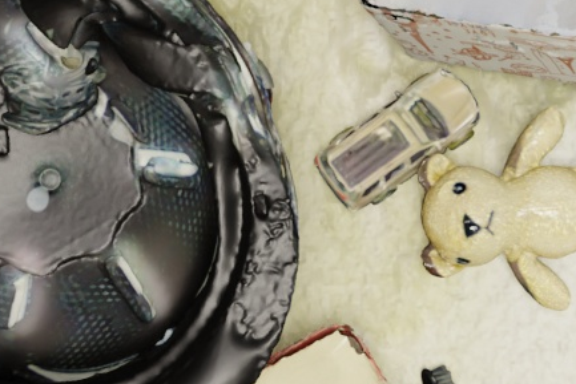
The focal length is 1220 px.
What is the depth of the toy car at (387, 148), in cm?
63.2
